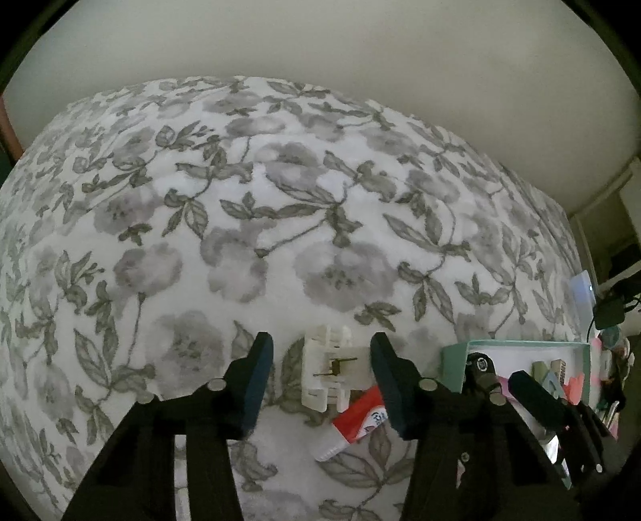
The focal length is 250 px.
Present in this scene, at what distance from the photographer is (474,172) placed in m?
0.271

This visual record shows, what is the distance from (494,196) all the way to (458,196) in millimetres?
83

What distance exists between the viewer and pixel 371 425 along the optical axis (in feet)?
0.426

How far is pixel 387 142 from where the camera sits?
25.4cm

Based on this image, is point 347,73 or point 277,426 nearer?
point 277,426

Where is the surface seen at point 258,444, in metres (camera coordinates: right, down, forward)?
(-0.040, 0.110, 0.130)

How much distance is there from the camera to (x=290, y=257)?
0.181 m

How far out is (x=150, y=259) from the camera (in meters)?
0.162

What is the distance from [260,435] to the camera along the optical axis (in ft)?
0.434

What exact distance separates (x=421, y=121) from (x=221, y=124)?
0.281 metres

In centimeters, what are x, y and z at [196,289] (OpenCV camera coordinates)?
(-8.8, 1.0, 16.1)

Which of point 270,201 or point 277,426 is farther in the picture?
point 270,201

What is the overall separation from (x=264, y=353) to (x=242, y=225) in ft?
0.383

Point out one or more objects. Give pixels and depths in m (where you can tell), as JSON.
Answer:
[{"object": "flowered bedspread", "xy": [281, 200], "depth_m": 0.197}, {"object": "white plastic clip", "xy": [327, 369]}]

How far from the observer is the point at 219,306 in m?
0.160

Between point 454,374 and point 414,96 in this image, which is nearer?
point 454,374

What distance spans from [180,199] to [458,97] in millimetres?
420

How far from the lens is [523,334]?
0.631 feet
